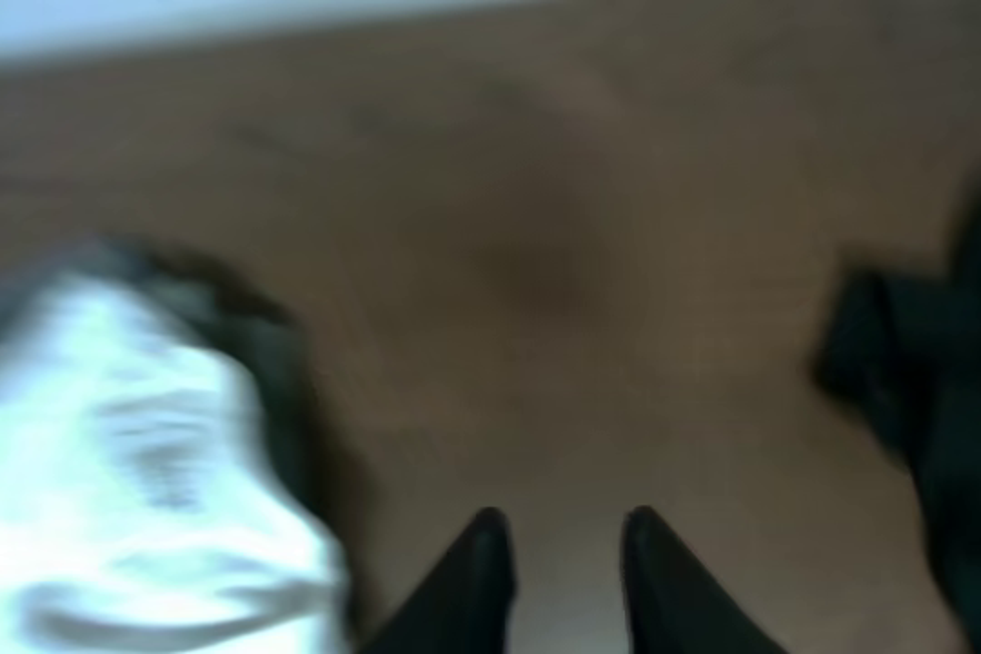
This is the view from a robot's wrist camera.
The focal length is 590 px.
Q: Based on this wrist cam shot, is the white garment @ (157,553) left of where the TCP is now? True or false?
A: True
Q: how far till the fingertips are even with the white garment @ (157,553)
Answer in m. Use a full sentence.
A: The along-axis distance from the fingertips to the white garment @ (157,553) works out to 0.114 metres.
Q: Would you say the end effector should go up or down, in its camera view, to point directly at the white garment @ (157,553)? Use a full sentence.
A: Seen from the hand camera, aiming at the white garment @ (157,553) calls for a shift down.
